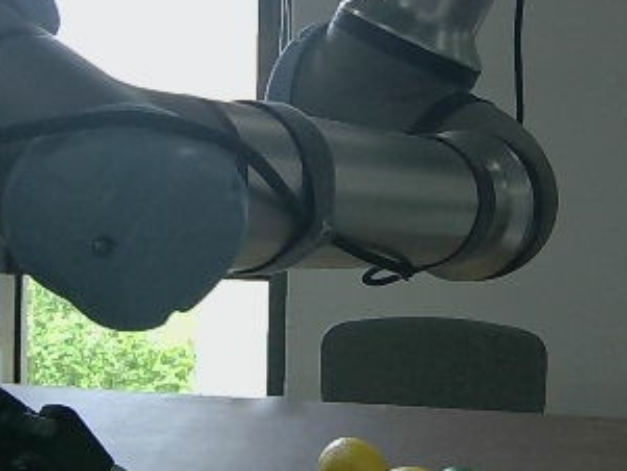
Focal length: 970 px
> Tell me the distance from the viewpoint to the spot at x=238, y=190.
About 39.3 cm
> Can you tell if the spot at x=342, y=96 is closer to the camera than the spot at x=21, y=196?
No
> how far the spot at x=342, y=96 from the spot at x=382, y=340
About 141.4 cm
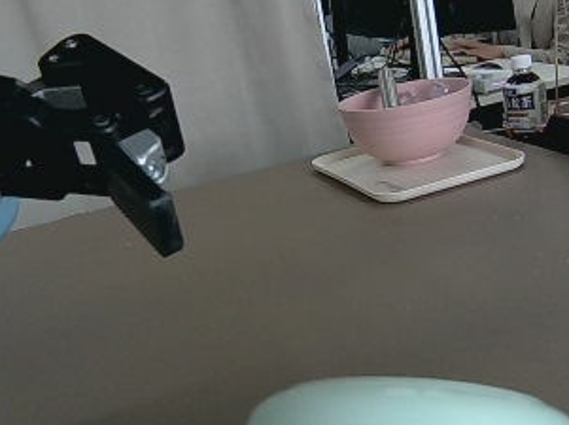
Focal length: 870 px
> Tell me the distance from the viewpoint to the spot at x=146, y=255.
About 109.4 cm
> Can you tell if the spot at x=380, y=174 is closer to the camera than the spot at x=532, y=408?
No
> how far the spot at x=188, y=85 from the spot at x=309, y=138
About 30.4 cm
